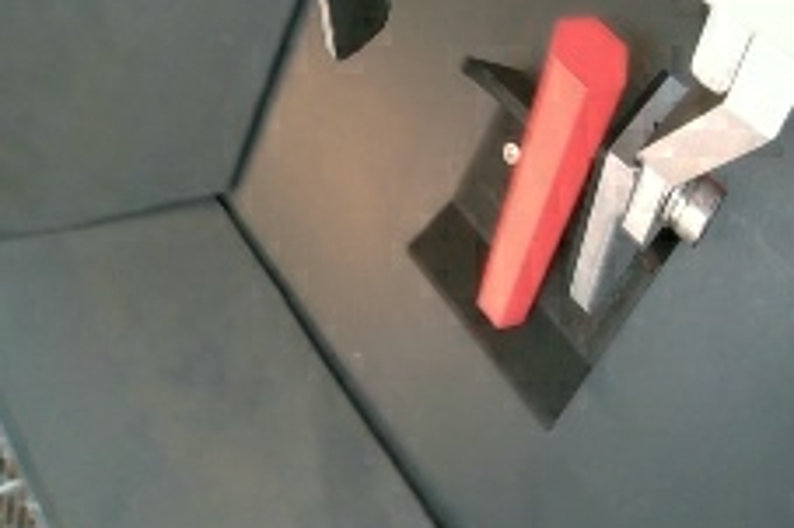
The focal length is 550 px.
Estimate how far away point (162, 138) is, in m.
0.443
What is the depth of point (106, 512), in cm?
39.1
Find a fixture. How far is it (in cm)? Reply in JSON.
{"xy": [529, 319], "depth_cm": 33.4}
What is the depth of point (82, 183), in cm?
45.1
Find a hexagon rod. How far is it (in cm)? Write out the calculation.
Location: (540, 173)
Endpoints: (510, 327), (599, 22)
Apparent span = √((599 - 510)² + (327 - 22)²) = 318 px
Physical span ≈ 15.1 cm
Depth = focal length · physical span / apparent span = 550 · 15.1 / 318 = 26.1 cm
